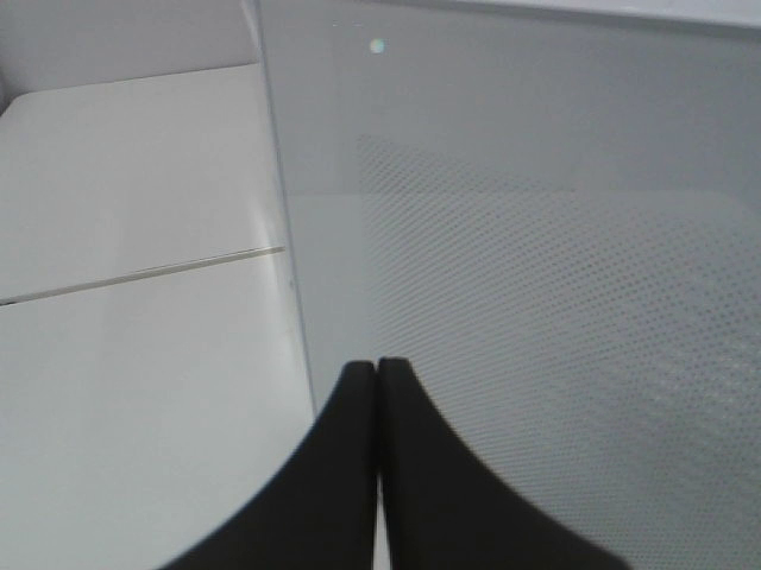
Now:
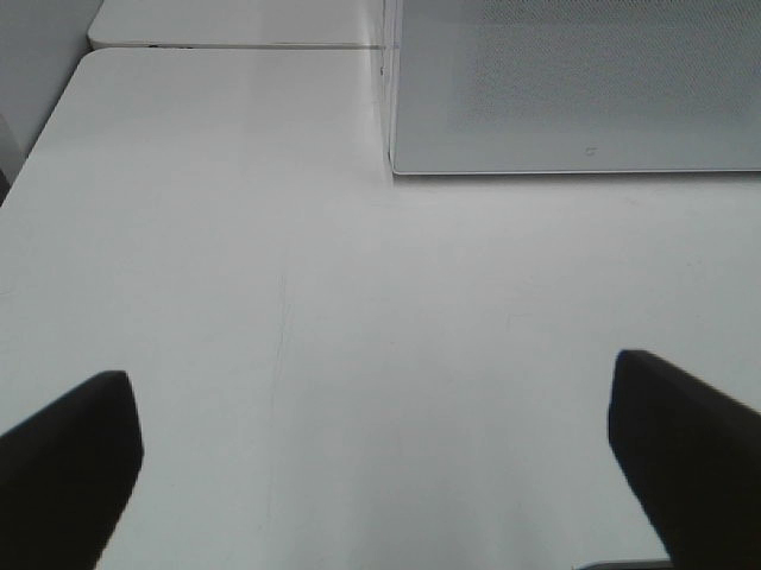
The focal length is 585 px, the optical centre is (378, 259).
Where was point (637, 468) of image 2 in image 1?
on the gripper
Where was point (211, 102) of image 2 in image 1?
[35, 386]
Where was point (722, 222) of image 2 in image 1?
out of view
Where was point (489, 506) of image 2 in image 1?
out of view
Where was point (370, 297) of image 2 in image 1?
out of view
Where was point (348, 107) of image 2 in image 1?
[253, 348]
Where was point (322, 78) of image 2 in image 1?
[210, 310]
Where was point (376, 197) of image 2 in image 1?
hidden
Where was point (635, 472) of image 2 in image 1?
on the gripper
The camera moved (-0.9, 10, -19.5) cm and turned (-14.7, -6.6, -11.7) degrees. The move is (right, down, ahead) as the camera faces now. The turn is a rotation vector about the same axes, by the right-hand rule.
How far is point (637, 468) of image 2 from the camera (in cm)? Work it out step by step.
Same point in image 1: it moves with the camera, so can't triangulate
Estimated depth: about 11.2 cm
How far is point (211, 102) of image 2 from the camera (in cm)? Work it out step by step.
Same point in image 1: (35, 386)
Lens distortion: small
With the camera's turn undone = (35, 386) rotated by (14.7, 6.6, 11.7) degrees = (120, 171)
Shift in x = 120 - 211 = -91 px
Pixels from centre = 120 - 378 = -258 px
Depth = (focal length * move right - pixels from centre * move ahead) / shift = (585 * (-0.9) - (-258) * (-19.5)) / (-91) = (-526.5 - 5031) / (-91) = -5557.5 / (-91) = 61.1 cm
